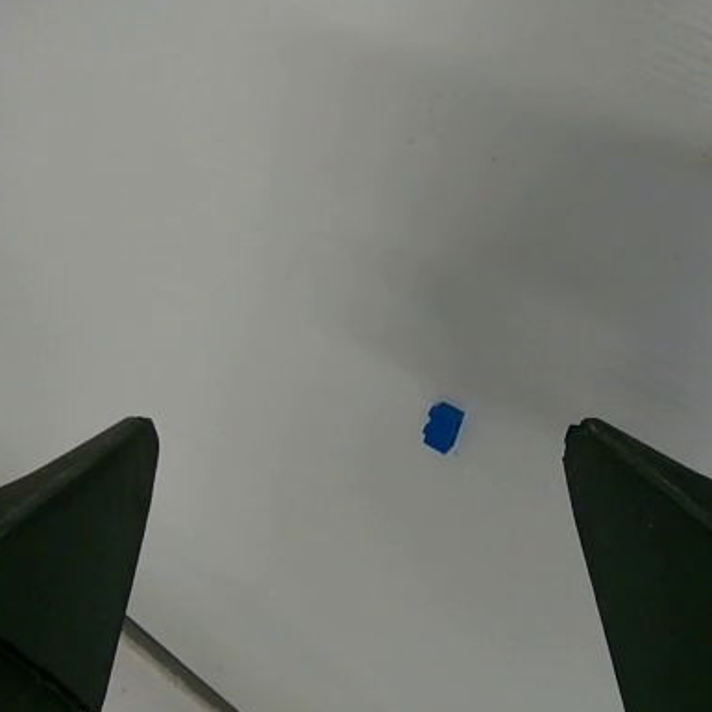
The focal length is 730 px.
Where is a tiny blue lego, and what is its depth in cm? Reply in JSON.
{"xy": [442, 426], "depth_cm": 26.6}
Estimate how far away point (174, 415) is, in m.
0.351
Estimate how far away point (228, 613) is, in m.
0.381
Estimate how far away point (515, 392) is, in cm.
25.2
